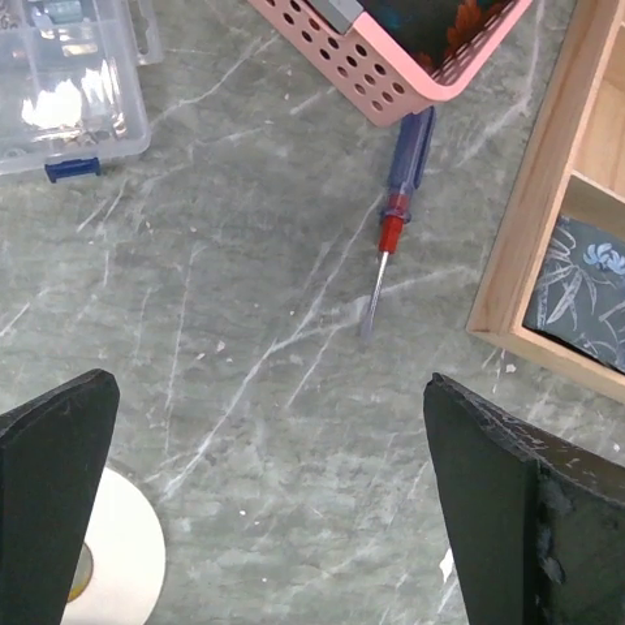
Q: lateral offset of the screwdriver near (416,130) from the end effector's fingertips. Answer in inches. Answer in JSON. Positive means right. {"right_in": 3.3}
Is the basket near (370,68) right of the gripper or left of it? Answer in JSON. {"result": "right"}
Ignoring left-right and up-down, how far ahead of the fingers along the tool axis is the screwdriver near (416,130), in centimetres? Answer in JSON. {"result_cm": 24.1}
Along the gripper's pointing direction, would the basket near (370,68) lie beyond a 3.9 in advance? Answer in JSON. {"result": true}
